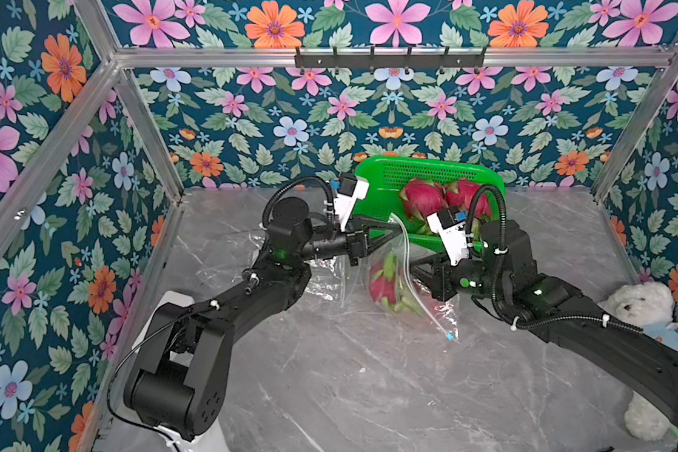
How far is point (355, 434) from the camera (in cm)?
83.1
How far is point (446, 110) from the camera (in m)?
1.07
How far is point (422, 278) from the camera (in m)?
0.76
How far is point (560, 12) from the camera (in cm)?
88.5
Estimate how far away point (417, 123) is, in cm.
109.7
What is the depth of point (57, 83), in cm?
81.0
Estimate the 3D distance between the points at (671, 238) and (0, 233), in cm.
126.2
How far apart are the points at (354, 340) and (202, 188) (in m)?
0.64
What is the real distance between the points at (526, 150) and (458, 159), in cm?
17.6
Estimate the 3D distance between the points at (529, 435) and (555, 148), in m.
0.71
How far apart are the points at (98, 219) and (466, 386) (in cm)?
84.0
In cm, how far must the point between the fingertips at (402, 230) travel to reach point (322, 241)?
14.2
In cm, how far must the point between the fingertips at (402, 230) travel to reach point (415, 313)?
14.7
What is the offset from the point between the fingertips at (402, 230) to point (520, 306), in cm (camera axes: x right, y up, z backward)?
14.8, -10.4, 16.1
